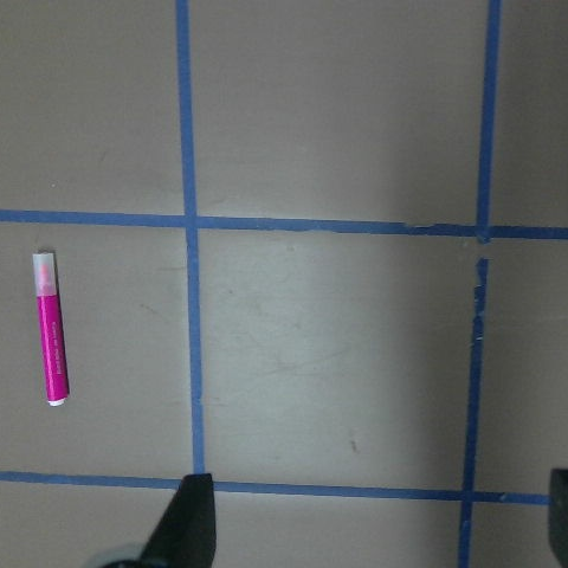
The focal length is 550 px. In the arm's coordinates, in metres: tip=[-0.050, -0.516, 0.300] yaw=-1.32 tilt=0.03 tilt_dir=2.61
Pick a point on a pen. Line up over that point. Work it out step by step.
Pen: pixel (50, 316)
Where the gripper would land: (361, 304)
Gap right in the image ≈ -0.264 m
Gap up in the image ≈ -0.004 m
Image right, in the arm's axes = (cos(yaw), sin(yaw)) = (cos(-1.32), sin(-1.32)) = (0.248, -0.969)
Image up, in the arm's axes = (-sin(yaw), cos(yaw)) = (0.969, 0.248)
Move = gap right × image right + gap up × image up = -0.264 × (0.248, -0.969) + (-0.004) × (0.969, 0.248) = (-0.069, 0.255) m
Target = tip + move = (-0.050, -0.516) + (-0.069, 0.255) = (-0.119, -0.261) m
Distance to move = √((-0.069)² + 0.255²) = 0.264 m
Lined up before moving (within 0.02 m)? 0.264 ≥ 0.02, so no
